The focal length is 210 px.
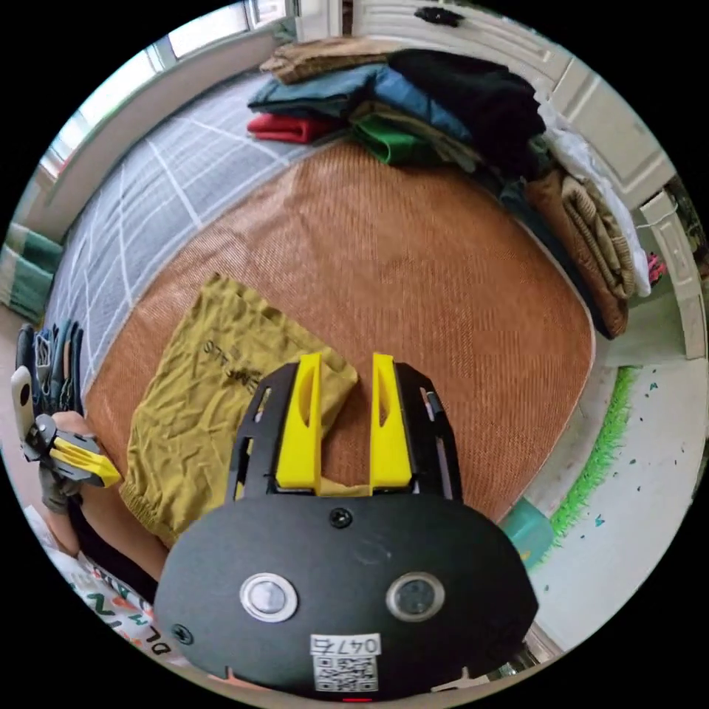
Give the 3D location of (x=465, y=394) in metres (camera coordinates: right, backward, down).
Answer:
(0.146, -0.254, 0.049)

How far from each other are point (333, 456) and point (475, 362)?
0.23 m

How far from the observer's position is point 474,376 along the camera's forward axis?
0.26 m

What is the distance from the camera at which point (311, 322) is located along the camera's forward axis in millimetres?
261

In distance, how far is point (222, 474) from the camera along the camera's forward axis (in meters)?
0.23

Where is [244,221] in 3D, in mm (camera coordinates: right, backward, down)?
(-191, -275, -230)

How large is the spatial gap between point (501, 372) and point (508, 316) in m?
0.09

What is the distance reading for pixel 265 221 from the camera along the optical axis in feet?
0.90

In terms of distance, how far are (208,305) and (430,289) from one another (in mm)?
323

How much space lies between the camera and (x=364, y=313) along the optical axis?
26.4 cm

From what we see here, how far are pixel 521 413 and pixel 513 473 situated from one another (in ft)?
0.31

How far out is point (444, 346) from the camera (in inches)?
10.26

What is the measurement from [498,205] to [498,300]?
22.2cm

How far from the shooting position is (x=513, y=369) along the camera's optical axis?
258mm

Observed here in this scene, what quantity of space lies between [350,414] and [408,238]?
263mm

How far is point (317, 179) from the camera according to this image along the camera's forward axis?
0.28 metres

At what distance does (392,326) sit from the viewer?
263 mm

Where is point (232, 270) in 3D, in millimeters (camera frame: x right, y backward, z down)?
(-189, -265, -133)
